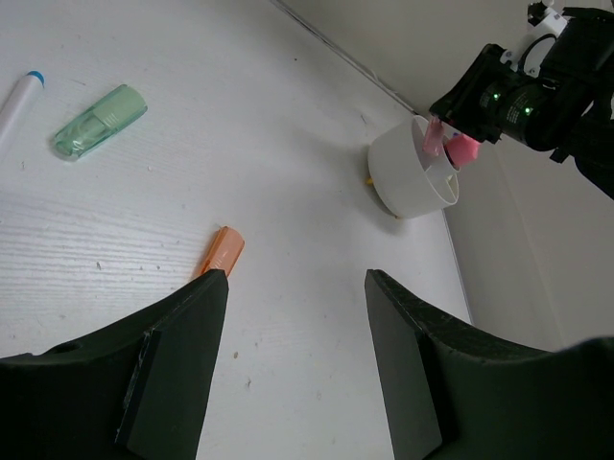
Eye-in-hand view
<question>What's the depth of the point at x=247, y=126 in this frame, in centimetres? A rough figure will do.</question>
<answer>42 centimetres</answer>
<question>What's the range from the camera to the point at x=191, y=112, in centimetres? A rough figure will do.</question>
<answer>36 centimetres</answer>
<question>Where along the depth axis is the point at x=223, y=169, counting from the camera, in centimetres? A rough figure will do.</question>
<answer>37 centimetres</answer>
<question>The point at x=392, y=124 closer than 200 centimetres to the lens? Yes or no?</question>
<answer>Yes</answer>
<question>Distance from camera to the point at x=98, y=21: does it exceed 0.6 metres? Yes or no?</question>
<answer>No</answer>
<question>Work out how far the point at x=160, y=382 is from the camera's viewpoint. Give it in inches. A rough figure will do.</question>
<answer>3 inches</answer>
